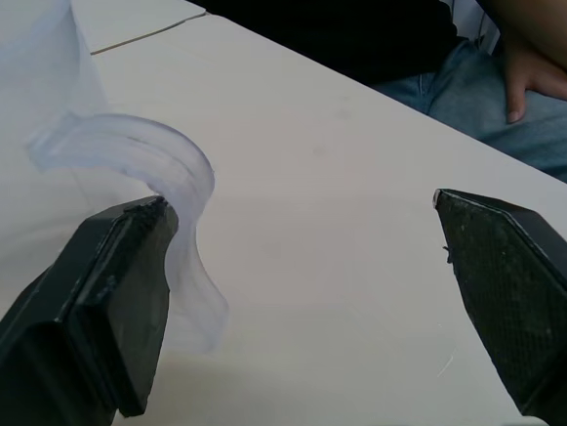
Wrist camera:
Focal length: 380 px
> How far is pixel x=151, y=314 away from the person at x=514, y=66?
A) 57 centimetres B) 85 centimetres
A) 57 centimetres
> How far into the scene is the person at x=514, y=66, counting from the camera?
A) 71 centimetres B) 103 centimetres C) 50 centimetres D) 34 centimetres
C) 50 centimetres
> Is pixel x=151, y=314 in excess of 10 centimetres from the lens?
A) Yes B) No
B) No
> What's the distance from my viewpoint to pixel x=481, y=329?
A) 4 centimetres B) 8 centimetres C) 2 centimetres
B) 8 centimetres
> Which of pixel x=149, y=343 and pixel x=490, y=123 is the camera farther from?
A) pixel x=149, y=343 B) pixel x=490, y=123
B) pixel x=490, y=123
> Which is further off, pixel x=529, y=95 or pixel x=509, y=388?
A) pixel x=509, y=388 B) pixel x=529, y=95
B) pixel x=529, y=95
